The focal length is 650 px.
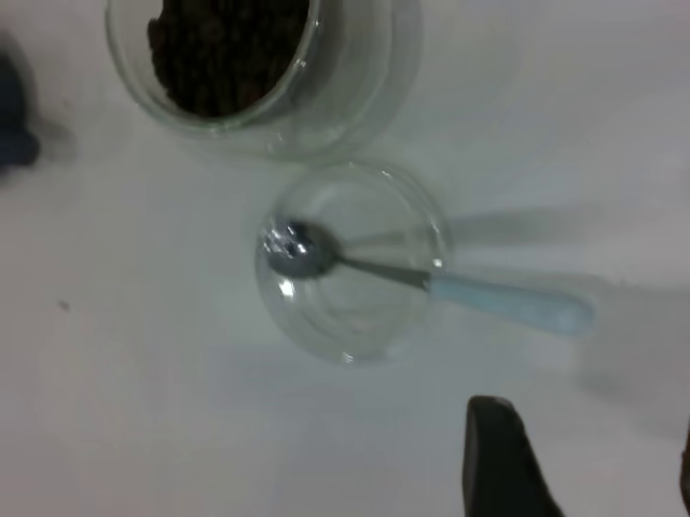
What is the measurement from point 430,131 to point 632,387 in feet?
0.422

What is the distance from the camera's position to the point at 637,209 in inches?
9.70

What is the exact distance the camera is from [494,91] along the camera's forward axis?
0.268 metres

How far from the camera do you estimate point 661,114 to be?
0.243 m

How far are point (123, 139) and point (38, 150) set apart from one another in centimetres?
4.2

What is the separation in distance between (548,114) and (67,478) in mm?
324

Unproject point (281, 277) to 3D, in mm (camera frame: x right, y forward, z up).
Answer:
(-27, 311, -6)

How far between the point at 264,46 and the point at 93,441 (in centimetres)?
24.8

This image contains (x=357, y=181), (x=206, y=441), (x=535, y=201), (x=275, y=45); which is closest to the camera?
(x=275, y=45)

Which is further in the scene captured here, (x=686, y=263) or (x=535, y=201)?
(x=535, y=201)

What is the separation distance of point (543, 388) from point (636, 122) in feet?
0.353

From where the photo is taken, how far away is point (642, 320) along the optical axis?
0.247 m

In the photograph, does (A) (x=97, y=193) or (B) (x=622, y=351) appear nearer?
(B) (x=622, y=351)

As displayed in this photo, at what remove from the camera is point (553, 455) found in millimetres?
261

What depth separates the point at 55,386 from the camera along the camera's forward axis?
0.380 m

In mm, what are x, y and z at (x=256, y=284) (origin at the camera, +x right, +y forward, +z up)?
(-40, 318, -10)

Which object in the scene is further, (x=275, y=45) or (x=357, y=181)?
(x=357, y=181)

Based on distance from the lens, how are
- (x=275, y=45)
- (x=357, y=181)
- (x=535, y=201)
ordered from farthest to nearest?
(x=357, y=181) → (x=535, y=201) → (x=275, y=45)

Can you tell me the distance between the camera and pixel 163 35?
0.252m

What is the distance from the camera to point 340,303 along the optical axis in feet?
0.982

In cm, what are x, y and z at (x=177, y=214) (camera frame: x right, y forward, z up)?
(-8.3, 33.6, 2.5)

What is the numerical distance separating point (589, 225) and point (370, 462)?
0.458 ft

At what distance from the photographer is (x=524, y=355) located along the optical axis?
10.44 inches
